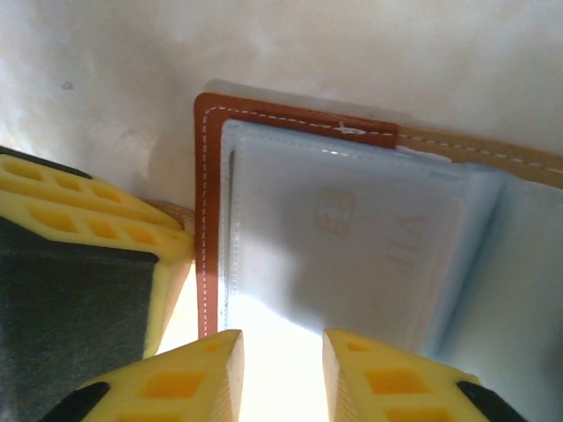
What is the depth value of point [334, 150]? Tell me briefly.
The camera is separated from point [334, 150] by 8.1 cm.
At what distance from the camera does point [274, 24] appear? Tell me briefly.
The distance between the lens and point [274, 24] is 8.7 cm.
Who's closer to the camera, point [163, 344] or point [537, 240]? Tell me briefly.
Of point [163, 344] and point [537, 240], the camera is closer to point [537, 240].
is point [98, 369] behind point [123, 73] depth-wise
No
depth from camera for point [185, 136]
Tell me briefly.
The estimated depth of point [185, 136] from the camera is 11.3 cm.
